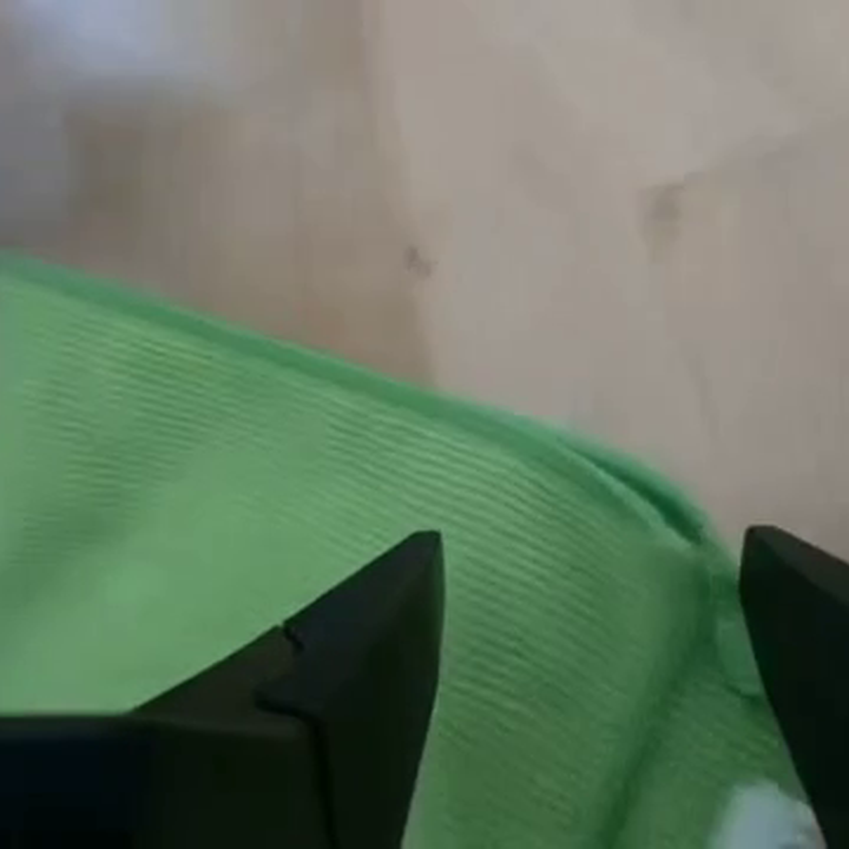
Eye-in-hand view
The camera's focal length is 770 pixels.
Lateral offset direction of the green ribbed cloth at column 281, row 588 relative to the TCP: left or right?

left

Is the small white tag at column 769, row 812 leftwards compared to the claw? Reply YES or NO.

NO

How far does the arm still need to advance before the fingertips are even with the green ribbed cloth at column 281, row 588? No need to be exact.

approx. 3cm

